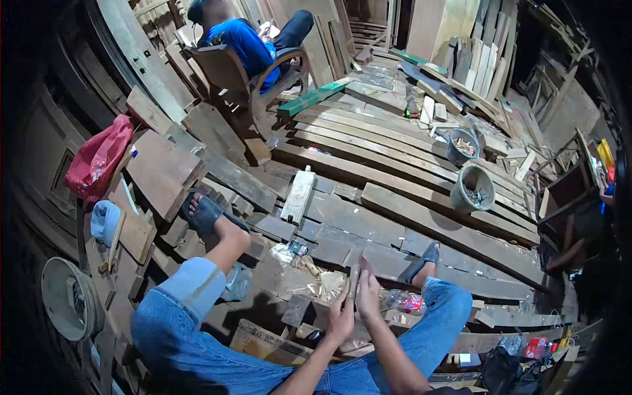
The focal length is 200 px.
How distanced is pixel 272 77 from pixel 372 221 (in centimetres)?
103.7

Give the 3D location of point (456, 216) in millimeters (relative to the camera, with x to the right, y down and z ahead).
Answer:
(831, 124, 1033)

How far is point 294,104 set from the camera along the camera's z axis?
1310 mm

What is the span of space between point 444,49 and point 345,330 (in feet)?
8.576

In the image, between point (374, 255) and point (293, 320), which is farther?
point (374, 255)

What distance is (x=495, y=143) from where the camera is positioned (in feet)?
3.859

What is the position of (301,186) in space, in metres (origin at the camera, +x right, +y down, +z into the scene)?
(-0.114, -0.058, 1.186)

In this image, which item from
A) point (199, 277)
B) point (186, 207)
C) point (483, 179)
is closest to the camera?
point (199, 277)

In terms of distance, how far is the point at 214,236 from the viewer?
1.981 ft

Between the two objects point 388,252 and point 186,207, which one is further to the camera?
point 388,252

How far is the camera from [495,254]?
0.959 m

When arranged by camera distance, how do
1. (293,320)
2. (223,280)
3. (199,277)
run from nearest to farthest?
(199,277)
(223,280)
(293,320)

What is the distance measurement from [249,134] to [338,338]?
1368mm

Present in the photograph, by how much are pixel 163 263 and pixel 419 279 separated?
3.670 feet

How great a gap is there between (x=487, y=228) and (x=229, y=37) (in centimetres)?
187.9

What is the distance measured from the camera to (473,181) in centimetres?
96.0

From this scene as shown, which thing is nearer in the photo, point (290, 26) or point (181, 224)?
point (181, 224)

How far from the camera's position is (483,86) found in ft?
4.610

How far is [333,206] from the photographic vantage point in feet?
3.856

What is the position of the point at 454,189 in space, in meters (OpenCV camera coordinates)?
(0.729, -0.035, 0.931)

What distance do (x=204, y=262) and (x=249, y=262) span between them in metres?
0.652

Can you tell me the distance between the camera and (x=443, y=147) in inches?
48.24

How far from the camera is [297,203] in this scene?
1132mm
